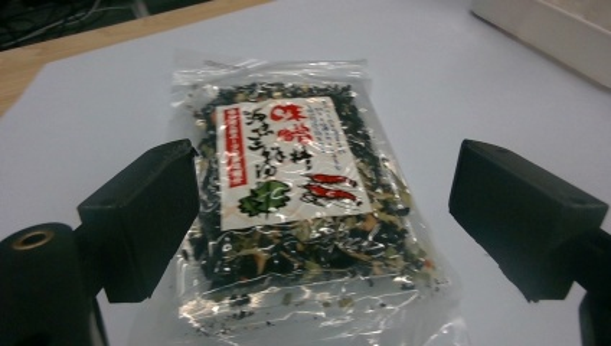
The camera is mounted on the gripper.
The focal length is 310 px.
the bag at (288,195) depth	21 centimeters
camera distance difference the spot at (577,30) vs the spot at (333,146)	9 centimeters
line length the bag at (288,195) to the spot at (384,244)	7 centimeters
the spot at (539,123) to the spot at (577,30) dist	12 centimeters
